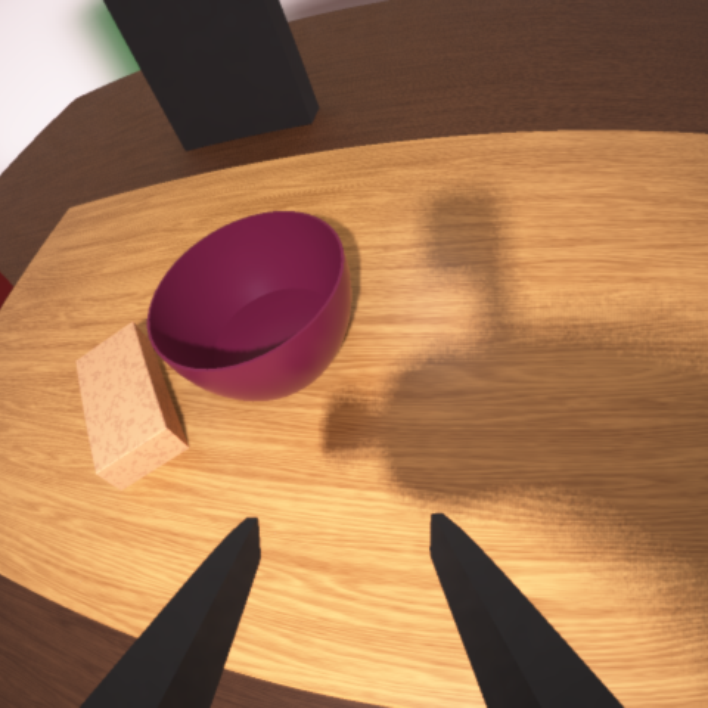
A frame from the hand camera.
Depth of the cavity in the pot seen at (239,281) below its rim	70 mm
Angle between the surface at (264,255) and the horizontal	73°
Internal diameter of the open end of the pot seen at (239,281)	151 mm
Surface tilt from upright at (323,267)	21°
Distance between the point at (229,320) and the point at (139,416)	121 mm
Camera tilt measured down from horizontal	51°
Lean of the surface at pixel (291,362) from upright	7°
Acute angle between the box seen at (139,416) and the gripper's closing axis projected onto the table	62°
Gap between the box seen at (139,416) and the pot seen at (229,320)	28 mm
